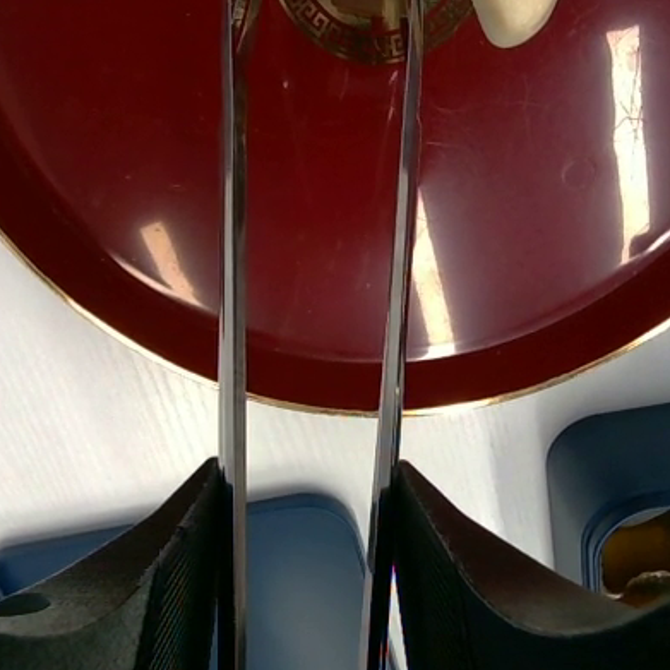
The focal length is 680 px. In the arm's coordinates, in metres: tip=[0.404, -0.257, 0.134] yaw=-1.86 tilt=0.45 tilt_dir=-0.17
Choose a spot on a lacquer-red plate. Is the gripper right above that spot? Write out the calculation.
Lacquer-red plate: at (616, 160)
Going straight down, the gripper lands at: (326, 312)
Gap right in the image ≈ 0.096 m
Gap up in the image ≈ 0.057 m
Image right, in the arm's axes = (cos(yaw), sin(yaw)) = (cos(-1.86), sin(-1.86)) = (-0.285, -0.958)
Image up, in the arm's axes = (-sin(yaw), cos(yaw)) = (0.958, -0.285)
Move = gap right * image right + gap up * image up = 0.096 * (-0.285, -0.958) + 0.057 * (0.958, -0.285) = (0.027, -0.108) m
New position = tip + move = (0.404, -0.257) + (0.027, -0.108) = (0.431, -0.365) m
Distance to move = sqrt(0.027^2 + (-0.108)^2) = 0.111 m
Lined up (within 0.02 m)? 0.111 >= 0.02, so no
